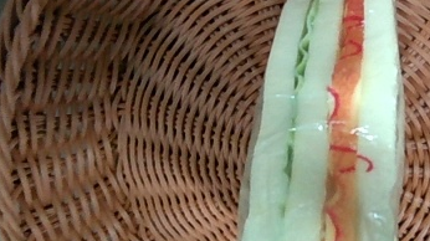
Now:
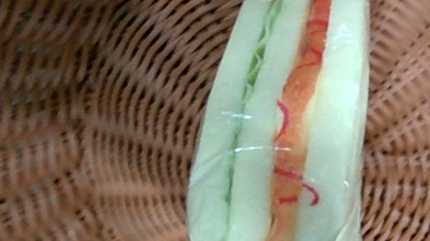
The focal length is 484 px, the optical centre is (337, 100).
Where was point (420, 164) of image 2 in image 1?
[428, 148]
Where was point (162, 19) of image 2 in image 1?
[184, 31]
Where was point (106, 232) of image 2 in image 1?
[142, 231]
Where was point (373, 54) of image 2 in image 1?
hidden
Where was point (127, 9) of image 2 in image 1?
[152, 24]
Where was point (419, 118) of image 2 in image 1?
[424, 106]
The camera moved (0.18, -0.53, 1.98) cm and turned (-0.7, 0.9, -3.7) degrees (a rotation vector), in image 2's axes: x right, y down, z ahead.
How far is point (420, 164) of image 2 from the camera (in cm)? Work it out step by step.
Match in image 1: (428, 148)
Lens distortion: small
With the camera's turn undone = (428, 148) rotated by (0.7, -0.9, 3.7) degrees = (417, 147)
Parallax in y = 147 - 164 = -17 px
Pixels from centre = 147 - 100 = 47 px
Depth = (focal length × move down - pixels from centre × move ahead) / parallax = (484 × (-0.53) - 47 × 1.98) / (-17) = (-256.52 - 93.06) / (-17) = -349.58 / (-17) = 20.6 cm
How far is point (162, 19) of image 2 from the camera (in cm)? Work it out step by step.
Match in image 1: (184, 31)
Lens distortion: small
With the camera's turn undone = (184, 31) rotated by (0.7, -0.9, 3.7) degrees = (180, 15)
Parallax in x = 180 - 162 = 18 px
Pixels from centre = 180 - 337 = -157 px
Depth = (focal length × move right - pixels from centre × move ahead) / parallax = (484 × 0.18 - (-157) × 1.98) / 18 = (87.12 - (-310.86)) / 18 = 397.98 / 18 = 22.1 cm
